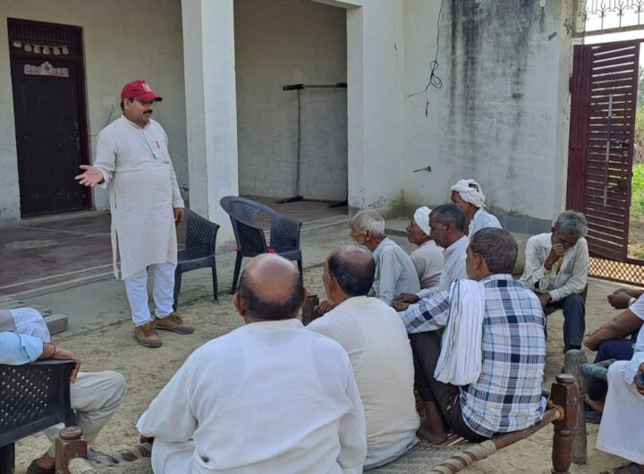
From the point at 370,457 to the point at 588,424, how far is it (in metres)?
1.77

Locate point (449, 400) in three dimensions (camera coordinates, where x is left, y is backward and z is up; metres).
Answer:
(-0.49, -2.65, -0.63)

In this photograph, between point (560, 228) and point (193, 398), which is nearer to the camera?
point (193, 398)

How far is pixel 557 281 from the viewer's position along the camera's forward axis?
4449 mm

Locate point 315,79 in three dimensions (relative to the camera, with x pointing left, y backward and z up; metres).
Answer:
(0.11, -10.99, 2.52)

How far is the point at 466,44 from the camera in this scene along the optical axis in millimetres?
8953

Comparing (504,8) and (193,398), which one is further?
(504,8)

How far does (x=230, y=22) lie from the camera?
7.39 metres

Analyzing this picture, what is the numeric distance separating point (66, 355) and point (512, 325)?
165 cm

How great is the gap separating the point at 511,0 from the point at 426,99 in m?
1.74

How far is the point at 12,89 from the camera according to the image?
893 cm

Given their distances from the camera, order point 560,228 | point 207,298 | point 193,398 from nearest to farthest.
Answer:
1. point 193,398
2. point 560,228
3. point 207,298

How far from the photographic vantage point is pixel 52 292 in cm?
580

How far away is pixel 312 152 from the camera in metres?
11.3

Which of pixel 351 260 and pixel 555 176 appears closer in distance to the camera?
pixel 351 260

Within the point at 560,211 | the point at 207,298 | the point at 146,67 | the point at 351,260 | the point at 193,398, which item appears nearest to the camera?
the point at 193,398

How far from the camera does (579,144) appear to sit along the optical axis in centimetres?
728

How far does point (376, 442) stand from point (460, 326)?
0.51 metres

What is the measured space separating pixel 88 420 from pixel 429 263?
7.11ft

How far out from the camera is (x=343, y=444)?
80.4 inches

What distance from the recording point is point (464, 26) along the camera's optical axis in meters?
8.95

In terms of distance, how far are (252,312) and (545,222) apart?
715 centimetres

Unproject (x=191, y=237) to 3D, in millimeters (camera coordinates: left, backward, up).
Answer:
(1089, -5766, -4)
